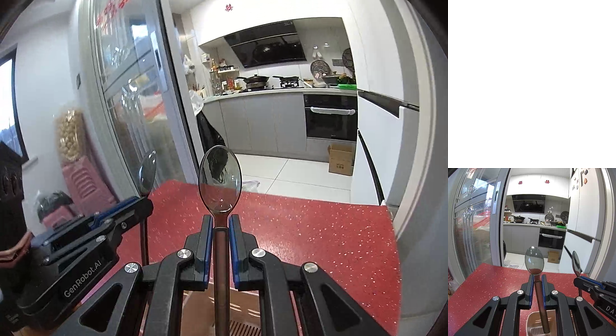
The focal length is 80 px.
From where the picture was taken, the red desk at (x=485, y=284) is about 1.1 ft away.
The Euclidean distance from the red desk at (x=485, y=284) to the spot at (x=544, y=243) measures 5.6 ft.
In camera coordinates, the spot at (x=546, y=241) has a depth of 6.3 ft.
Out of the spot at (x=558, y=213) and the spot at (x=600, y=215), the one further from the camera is the spot at (x=558, y=213).
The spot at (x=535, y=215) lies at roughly 7.1 ft from the camera.
